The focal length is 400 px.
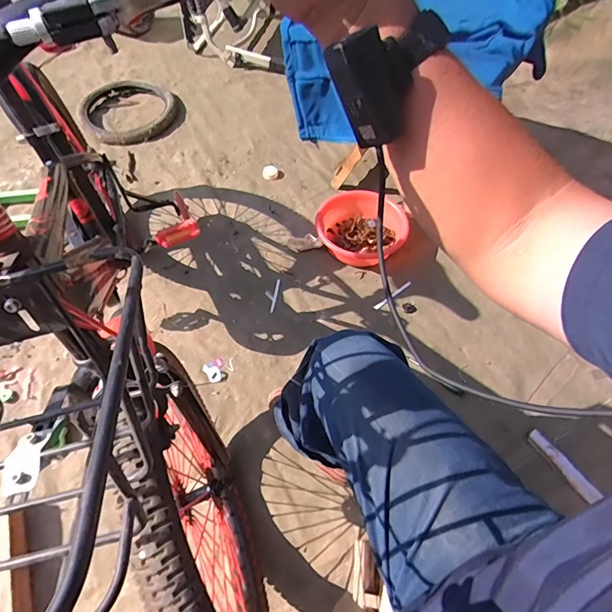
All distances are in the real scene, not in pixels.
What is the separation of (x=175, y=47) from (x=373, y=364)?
195.3 centimetres

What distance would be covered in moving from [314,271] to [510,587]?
95.0cm

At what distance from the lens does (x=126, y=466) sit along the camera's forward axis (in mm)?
399

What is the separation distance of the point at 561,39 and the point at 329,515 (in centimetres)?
184.5

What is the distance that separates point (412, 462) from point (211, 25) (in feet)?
6.594

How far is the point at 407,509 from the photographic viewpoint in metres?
0.431

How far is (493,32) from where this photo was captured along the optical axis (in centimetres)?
79.2

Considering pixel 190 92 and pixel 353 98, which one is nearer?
pixel 353 98

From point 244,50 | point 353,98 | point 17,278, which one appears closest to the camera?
point 353,98

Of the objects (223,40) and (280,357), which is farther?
(223,40)

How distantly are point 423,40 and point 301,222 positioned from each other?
1038 mm

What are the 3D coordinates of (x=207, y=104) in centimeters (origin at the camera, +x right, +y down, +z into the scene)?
(-41.4, -84.3, 166.0)

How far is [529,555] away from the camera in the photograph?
0.815 ft

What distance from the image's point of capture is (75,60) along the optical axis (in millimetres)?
1796

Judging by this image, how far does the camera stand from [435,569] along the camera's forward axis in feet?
1.366

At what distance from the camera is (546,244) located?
0.266 m

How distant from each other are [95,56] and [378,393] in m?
2.076

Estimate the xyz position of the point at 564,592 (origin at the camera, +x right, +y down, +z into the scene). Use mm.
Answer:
(138, 153, 212)

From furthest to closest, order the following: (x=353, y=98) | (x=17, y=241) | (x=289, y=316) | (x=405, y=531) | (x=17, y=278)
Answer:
(x=289, y=316) → (x=405, y=531) → (x=17, y=241) → (x=17, y=278) → (x=353, y=98)

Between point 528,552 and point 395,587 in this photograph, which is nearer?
point 528,552

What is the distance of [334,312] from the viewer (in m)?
1.088

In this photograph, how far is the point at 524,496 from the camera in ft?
1.408

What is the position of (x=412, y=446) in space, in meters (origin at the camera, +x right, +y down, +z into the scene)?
(0.117, 0.154, 0.435)
